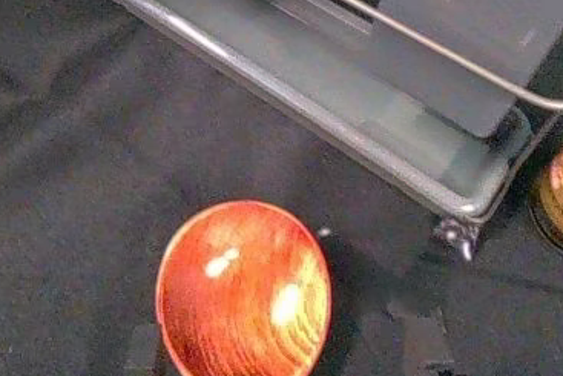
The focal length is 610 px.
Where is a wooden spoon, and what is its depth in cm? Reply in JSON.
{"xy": [243, 281], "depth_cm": 22.2}
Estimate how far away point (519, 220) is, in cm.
25.9
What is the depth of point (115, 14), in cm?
31.0
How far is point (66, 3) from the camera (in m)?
0.31
